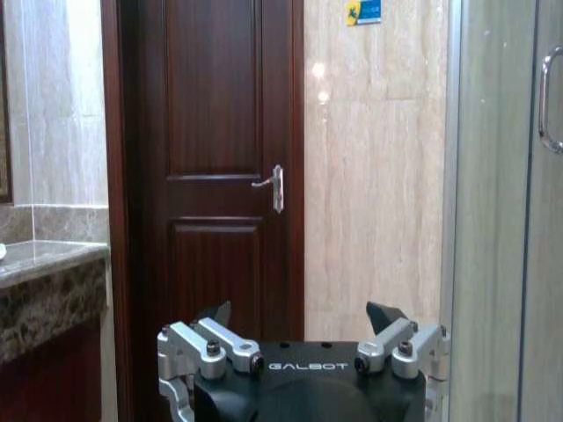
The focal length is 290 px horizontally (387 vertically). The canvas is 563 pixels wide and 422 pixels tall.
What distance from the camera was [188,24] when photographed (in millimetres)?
1248

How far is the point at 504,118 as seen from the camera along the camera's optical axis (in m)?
0.751

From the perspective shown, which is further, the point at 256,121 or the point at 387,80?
the point at 256,121

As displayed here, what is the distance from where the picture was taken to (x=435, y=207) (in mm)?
1030

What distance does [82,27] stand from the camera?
1.234 metres

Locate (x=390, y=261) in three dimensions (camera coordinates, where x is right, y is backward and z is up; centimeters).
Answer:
(39.6, -106.4, -13.1)

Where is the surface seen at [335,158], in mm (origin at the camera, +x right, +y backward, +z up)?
(196, -1077, 156)

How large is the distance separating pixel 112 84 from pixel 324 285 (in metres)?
1.057

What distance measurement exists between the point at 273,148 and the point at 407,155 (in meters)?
0.526

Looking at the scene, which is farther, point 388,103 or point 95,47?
point 95,47

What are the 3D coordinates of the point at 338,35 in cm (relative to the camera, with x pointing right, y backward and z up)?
(20.3, -106.2, 49.5)

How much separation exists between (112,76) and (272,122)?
0.674 metres

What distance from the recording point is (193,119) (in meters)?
1.267

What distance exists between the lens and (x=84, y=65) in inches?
48.72

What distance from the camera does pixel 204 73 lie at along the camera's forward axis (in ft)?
4.097

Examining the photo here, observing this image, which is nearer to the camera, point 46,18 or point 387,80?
point 387,80

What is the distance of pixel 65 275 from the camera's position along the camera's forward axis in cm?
104.3

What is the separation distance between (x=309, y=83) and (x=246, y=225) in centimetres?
50.7

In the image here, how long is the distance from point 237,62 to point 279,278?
71.0 centimetres

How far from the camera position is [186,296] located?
131.3 cm

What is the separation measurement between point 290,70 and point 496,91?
65.0 centimetres
